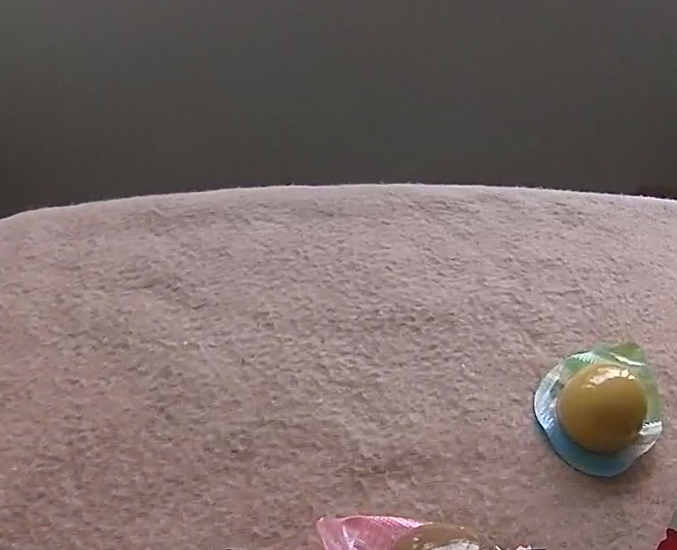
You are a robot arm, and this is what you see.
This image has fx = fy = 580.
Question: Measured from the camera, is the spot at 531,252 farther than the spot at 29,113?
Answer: No

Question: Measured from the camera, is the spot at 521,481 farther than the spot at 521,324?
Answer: No

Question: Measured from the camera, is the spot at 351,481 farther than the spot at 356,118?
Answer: No

